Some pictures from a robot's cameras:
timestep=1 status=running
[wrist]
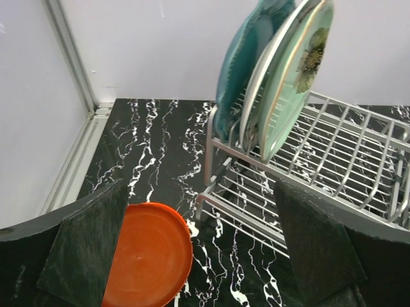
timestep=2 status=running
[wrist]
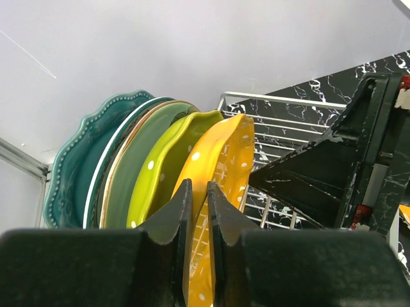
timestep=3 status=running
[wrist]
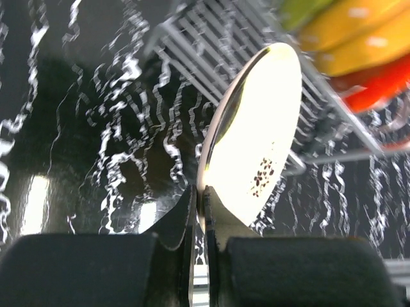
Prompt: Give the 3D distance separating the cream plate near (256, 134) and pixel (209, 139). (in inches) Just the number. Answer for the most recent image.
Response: 3.1

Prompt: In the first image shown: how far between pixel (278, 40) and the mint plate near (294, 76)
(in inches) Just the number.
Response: 4.6

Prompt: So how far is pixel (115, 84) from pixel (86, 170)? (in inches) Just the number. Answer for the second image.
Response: 14.5

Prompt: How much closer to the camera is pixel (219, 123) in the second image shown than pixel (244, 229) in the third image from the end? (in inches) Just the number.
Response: 10.9

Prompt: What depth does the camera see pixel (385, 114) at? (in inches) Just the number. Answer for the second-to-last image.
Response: 5.1

